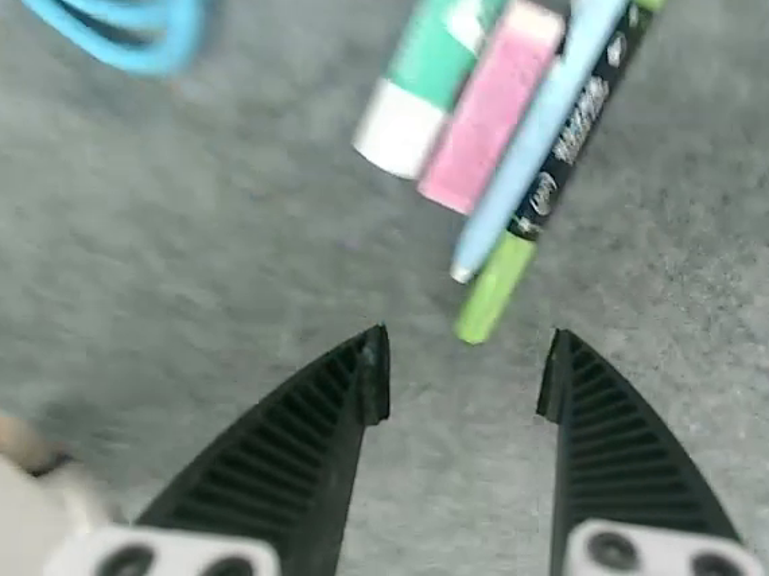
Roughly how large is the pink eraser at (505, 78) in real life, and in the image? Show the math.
True size ~ 6.0 cm
Edges: (441, 203), (542, 7)
Apparent size = sqrt((542 - 441)**2 + (203 - 7)**2) = 220 px
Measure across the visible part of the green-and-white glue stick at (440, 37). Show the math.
True size ~ 2.1 cm
Edges: (409, 21), (478, 57)
Apparent size = sqrt((478 - 409)**2 + (57 - 21)**2) = 78 px
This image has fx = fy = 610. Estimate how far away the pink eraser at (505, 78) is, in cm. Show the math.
Distance = focal length * true size / apparent size = 610 * 6.0 / 220 = 16.6 cm
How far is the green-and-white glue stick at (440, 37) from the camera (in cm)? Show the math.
Distance = focal length * true size / apparent size = 610 * 2.1 / 78 = 16.4 cm
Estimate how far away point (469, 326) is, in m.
0.206
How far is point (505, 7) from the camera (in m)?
0.168
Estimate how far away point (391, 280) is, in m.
0.203
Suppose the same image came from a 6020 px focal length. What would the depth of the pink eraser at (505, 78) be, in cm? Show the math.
Distance = focal length * true size / apparent size = 6020 * 6.0 / 220 = 164.2 cm
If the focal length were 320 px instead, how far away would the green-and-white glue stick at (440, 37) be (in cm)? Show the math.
Distance = focal length * true size / apparent size = 320 * 2.1 / 78 = 8.6 cm
